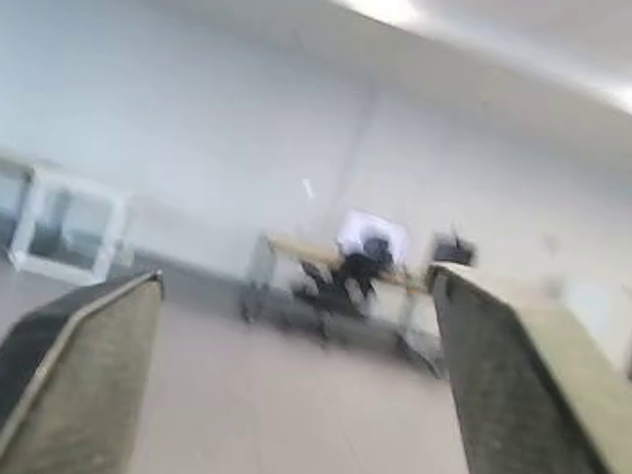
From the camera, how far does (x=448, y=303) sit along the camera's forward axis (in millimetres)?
91

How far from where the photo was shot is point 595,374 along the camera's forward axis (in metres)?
0.066

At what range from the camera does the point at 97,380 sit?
74 millimetres

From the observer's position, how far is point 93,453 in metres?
0.073

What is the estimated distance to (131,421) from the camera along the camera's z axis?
8.7cm

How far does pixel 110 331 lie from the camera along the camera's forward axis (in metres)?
0.078

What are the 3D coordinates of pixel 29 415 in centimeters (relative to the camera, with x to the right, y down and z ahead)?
(-3.1, 1.9, 5.9)

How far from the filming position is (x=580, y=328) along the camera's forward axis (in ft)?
0.237

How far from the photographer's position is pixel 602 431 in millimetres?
59

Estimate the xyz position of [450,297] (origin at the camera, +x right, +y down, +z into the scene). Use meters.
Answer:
(0.022, 0.010, 0.090)

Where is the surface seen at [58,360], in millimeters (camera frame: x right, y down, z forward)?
(-31, 15, 65)

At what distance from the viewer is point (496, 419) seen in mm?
73
